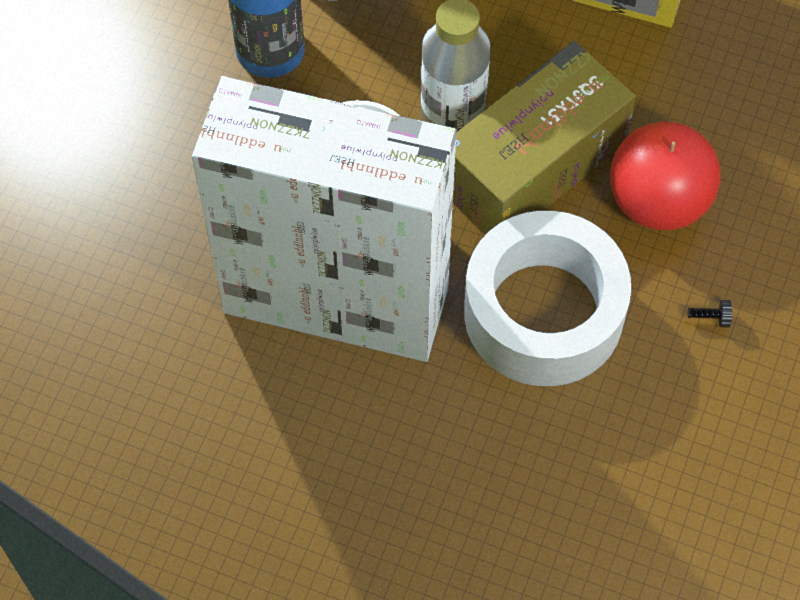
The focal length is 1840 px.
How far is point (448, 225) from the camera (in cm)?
120.7
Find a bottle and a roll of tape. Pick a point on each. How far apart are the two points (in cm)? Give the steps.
Bottle: pixel (454, 66), depth ≈ 128.5 cm
Roll of tape: pixel (562, 251), depth ≈ 129.7 cm
Offset across the image ≈ 15.0 cm
Depth offset = 129.7 - 128.5 = 1.2 cm
Straight-line distance = √(offset across the image² + depth offset²) = √(15.0² + 1.2²) = 15.0 cm
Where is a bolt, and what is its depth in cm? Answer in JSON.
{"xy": [714, 313], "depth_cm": 129.1}
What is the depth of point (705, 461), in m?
1.26
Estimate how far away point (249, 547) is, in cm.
123.0
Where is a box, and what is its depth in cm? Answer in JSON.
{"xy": [327, 216], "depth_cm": 113.0}
